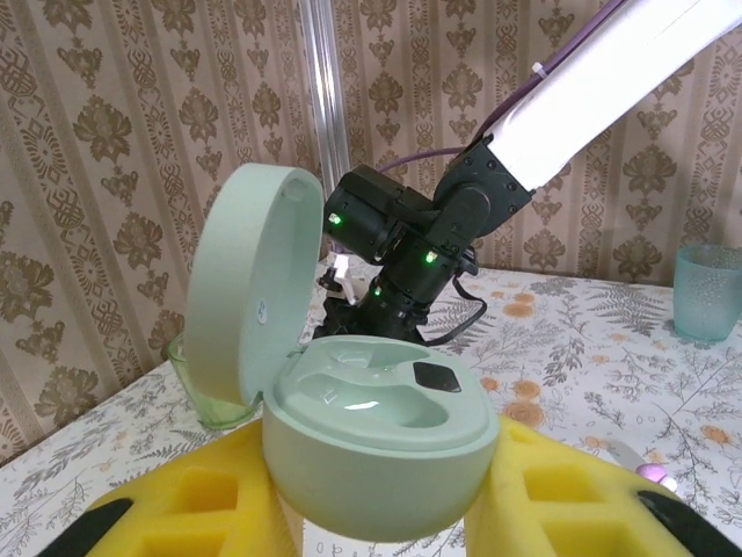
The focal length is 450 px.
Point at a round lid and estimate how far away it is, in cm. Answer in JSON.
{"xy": [256, 258], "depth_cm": 6.6}
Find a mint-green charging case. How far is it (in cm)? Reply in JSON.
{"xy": [379, 455], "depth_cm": 5.8}
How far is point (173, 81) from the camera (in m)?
0.585
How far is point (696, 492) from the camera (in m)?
0.345
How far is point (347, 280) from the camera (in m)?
0.476
